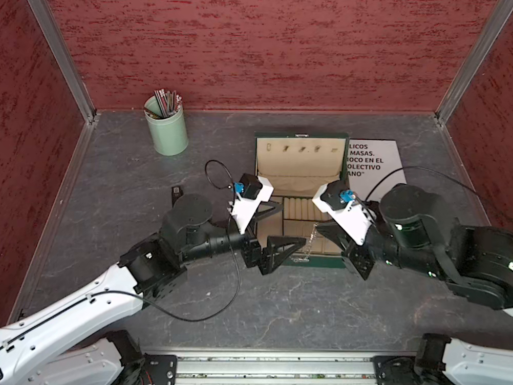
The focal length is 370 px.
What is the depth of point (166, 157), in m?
1.117
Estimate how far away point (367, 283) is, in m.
0.884
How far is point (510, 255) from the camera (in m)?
0.410
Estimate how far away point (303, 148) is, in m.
0.922
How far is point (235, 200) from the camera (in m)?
0.581
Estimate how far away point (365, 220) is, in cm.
50.9
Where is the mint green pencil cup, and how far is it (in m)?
(169, 134), 1.057 m
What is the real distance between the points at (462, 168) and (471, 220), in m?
0.224
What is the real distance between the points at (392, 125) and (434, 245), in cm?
83.5
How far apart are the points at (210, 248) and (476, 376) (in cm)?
46.9
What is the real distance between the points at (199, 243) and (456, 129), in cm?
101.2
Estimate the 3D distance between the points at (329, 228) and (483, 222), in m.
0.705
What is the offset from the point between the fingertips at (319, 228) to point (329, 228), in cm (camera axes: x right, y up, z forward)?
0.9, 1.0, -4.2
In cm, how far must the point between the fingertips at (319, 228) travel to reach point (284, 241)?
7.4
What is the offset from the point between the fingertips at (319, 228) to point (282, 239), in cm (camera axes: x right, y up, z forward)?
-6.5, -1.0, -3.6
